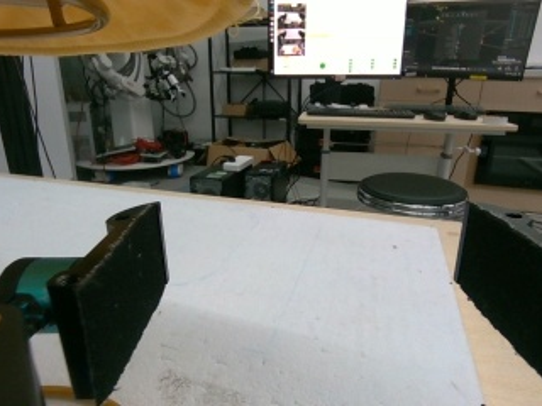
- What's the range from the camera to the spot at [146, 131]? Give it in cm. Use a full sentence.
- Looking through the camera, the spot at [146, 131] is about 309.9 cm away.
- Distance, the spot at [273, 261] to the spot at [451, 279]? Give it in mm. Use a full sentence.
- In the real scene, the spot at [273, 261] and the spot at [451, 279] are separated by 154 mm, point to point.
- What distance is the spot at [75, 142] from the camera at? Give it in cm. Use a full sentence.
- In camera coordinates, the spot at [75, 142] has a depth of 285.3 cm.
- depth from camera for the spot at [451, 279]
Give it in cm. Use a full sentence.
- Seen from the camera, the spot at [451, 279] lies at a depth of 31.1 cm.
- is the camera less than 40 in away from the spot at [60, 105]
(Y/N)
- N
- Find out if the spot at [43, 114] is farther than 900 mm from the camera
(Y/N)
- Y
